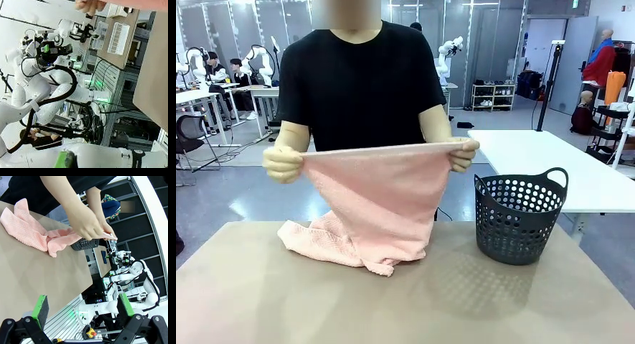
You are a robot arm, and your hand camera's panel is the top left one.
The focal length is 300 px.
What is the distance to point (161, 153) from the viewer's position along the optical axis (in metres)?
1.143

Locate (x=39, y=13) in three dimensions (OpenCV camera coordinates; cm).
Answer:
(-65.2, -98.9, 416.8)

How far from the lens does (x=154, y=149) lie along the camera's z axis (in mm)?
1247

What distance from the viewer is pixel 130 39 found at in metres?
2.103

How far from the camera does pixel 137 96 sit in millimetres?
1224

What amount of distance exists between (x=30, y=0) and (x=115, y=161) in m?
3.493

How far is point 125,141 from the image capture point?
264.3 centimetres

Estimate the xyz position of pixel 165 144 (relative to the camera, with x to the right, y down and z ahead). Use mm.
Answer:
(329, 251, 1171)

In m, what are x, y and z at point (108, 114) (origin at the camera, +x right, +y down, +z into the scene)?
(0.184, 0.238, 2.287)

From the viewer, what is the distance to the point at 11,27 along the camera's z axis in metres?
4.152

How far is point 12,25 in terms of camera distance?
4.146 m

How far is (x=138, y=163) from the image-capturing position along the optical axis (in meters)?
1.096

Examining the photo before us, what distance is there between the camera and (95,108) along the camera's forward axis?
2483 mm
